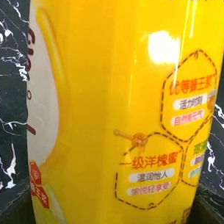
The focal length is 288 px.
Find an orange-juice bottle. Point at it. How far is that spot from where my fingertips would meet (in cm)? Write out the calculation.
Where the fingertips would meet: pixel (110, 175), depth ≈ 14.9 cm
Orange-juice bottle: pixel (128, 128), depth ≈ 7.1 cm
Forward = object depth − fingertip depth = 7.1 − 14.9 = -7.8 cm
Right of the fingertips ≈ 0.5 cm
Down from the fingertips ≈ -2.2 cm
Distance = √(forward² + right² + down²) = √((-7.8)² + 0.5² + (-2.2)²) = 8.1 cm
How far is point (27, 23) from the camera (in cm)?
36.7
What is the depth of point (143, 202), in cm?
8.2
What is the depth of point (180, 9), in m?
0.063
